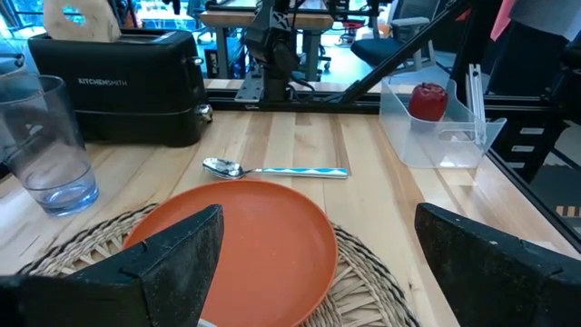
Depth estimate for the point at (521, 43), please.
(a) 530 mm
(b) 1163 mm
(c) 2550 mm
c
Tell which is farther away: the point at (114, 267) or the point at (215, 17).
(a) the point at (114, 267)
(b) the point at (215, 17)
b
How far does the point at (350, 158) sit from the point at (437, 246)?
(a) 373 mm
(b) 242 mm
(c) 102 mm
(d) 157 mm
a
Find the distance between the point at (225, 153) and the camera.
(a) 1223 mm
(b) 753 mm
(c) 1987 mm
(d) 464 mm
d
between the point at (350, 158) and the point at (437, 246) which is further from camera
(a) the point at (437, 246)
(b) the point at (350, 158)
b
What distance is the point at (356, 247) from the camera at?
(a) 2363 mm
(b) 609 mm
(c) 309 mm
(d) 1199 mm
c
